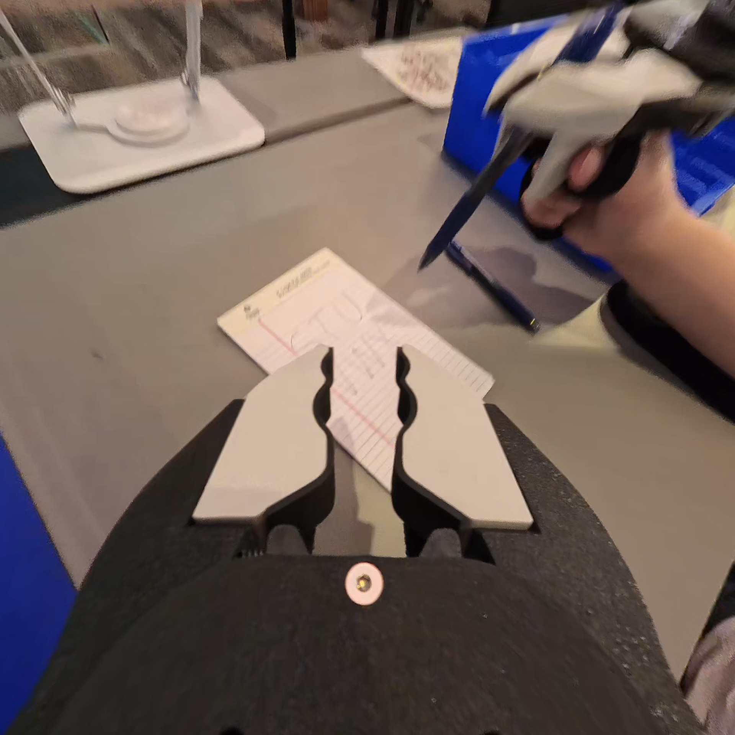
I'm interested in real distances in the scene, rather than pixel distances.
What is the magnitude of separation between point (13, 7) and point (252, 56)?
2463mm

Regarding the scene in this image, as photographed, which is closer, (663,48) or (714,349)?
(663,48)

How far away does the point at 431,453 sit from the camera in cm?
7.8

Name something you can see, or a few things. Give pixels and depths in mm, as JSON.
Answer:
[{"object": "notepad", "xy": [350, 330], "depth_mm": 269}, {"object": "counter", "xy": [159, 278], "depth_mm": 272}, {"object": "pen", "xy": [473, 199], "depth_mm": 177}]

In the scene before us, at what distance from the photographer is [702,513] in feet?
0.774

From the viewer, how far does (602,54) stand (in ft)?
0.486

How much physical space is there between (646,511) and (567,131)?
26.2cm

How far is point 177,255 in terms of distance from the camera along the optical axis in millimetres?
286

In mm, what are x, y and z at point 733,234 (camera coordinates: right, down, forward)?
(486, -177, 410)

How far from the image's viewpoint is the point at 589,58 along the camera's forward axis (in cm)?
13.1

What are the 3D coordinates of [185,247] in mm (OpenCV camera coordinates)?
(-172, -114, 291)

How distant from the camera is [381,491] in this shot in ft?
0.708

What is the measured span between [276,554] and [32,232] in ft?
1.293

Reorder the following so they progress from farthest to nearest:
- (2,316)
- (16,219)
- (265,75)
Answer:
(265,75) > (16,219) > (2,316)

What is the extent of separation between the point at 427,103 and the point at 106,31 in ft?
9.029

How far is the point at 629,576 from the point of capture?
0.180ft

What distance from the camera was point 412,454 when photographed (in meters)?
0.077

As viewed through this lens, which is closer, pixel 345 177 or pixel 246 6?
pixel 345 177
